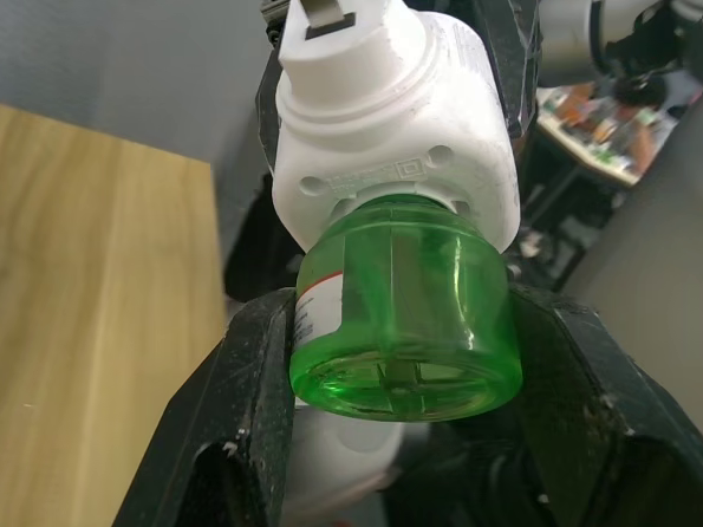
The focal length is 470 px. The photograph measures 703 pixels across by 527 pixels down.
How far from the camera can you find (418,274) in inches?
3.04

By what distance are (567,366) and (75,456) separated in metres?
0.308

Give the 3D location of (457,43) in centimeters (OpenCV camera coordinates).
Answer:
(2.1, -4.4, 9.2)

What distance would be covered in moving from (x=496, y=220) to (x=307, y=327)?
48mm

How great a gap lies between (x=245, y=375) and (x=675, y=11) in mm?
330

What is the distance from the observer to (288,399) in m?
0.082

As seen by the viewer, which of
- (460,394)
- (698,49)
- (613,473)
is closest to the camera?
(613,473)

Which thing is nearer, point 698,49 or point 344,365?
point 344,365

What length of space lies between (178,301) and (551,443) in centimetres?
37.5

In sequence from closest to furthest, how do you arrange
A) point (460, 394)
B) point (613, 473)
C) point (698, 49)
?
point (613, 473), point (460, 394), point (698, 49)

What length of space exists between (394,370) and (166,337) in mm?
332

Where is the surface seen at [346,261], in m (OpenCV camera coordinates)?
(-0.001, 0.000, 0.082)

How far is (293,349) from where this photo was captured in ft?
0.274

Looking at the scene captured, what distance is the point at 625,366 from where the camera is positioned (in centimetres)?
6.3

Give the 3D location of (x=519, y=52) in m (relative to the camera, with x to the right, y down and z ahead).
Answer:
(0.038, -0.048, 0.103)

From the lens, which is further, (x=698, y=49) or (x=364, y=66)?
(x=698, y=49)

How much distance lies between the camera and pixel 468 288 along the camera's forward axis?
0.078 meters

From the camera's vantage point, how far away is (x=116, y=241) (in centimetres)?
42.2

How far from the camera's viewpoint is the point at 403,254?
79mm

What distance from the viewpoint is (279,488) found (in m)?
0.072

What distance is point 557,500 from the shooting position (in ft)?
0.236

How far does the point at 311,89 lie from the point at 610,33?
297mm

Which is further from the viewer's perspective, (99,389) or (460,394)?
(99,389)
